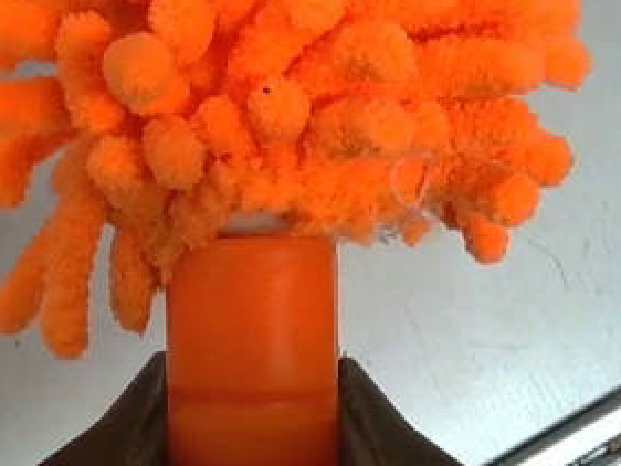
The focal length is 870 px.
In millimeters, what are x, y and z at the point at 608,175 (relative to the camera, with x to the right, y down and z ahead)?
(115, -22, 344)

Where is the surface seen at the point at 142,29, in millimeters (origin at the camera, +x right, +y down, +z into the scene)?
(-22, -26, 112)

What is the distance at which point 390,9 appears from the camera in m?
0.107

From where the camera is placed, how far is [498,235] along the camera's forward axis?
12.5 centimetres

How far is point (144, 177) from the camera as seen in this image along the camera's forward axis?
11.3 cm

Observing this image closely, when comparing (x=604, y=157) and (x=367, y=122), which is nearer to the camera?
(x=367, y=122)

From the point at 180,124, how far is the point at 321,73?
0.019 meters

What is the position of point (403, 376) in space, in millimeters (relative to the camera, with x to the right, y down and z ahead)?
(34, 54, 327)

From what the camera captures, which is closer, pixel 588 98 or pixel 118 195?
pixel 118 195

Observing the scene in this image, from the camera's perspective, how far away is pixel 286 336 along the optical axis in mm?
117

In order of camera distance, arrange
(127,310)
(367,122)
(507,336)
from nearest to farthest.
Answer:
(367,122)
(127,310)
(507,336)

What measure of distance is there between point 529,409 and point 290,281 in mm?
239

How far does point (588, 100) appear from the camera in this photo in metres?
0.346

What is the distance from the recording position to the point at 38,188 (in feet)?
1.040

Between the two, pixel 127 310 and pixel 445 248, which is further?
pixel 445 248

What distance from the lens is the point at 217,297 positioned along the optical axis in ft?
0.383

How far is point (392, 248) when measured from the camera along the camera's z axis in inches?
13.02

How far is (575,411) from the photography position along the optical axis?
0.334 metres

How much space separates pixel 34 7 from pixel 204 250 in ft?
0.129

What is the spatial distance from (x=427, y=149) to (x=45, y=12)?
2.10 inches

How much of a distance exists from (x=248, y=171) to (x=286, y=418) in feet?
0.110

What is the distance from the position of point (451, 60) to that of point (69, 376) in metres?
0.239

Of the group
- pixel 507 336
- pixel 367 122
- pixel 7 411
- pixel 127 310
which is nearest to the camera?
pixel 367 122
